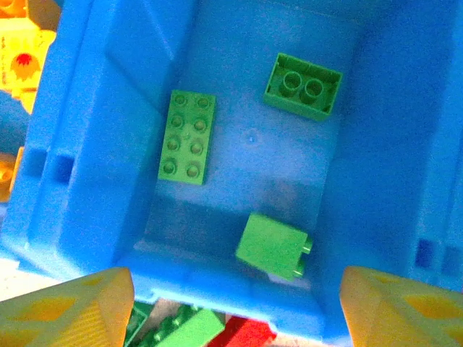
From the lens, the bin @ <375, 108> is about 16.2cm away.
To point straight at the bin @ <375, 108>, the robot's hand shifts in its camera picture up.
